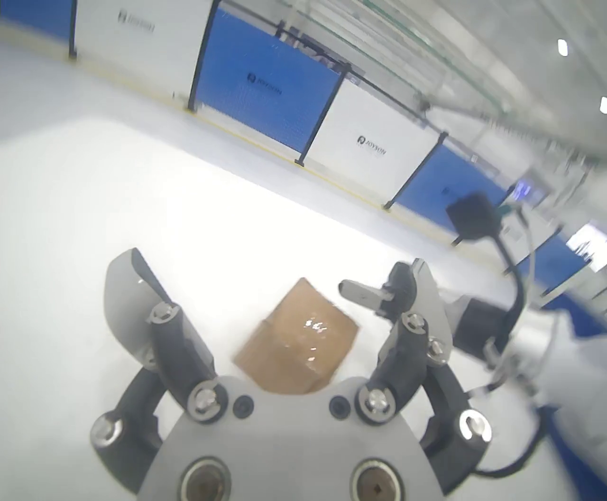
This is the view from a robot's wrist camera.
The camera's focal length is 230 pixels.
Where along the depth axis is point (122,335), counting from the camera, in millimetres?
Estimated at 79 millimetres.
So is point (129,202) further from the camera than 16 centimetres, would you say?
yes
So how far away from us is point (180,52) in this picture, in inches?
92.7 inches from the camera.
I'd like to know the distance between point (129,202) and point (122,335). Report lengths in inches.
Close to 12.7 inches.
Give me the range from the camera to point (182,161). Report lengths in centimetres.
It's about 48.1 centimetres away.
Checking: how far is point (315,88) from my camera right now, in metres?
I'd say 2.514 metres.
